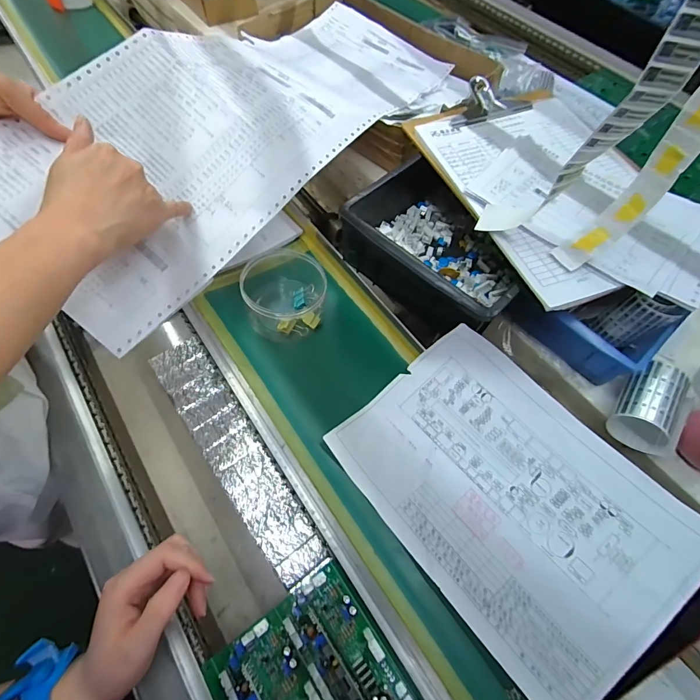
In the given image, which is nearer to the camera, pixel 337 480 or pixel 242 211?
pixel 337 480

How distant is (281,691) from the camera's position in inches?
11.64

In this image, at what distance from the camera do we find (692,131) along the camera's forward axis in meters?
0.290

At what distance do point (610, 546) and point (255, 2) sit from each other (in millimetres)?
1026

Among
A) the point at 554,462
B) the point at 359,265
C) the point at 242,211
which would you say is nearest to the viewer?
the point at 554,462

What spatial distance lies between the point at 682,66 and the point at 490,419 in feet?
0.953

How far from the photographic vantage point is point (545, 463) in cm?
37.1

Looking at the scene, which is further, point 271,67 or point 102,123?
point 271,67

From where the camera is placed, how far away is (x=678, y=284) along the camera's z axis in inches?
14.10

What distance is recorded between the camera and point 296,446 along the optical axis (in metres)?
0.385

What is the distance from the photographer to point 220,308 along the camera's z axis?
1.539 feet

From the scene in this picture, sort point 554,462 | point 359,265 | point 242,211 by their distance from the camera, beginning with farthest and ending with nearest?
point 359,265 > point 242,211 > point 554,462

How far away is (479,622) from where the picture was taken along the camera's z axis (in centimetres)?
32.1

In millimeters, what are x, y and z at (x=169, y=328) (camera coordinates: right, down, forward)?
(-268, -31, 547)

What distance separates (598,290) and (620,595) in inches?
10.27

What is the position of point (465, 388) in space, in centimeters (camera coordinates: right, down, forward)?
(12.3, 4.2, 40.5)

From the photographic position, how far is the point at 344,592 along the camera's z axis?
334 mm

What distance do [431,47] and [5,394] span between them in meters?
0.758

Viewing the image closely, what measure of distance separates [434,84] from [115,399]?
2.198ft

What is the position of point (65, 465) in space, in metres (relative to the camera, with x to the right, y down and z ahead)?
(-0.273, 0.111, 0.350)

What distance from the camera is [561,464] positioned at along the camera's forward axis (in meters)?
0.369

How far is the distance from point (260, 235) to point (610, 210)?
0.395 m
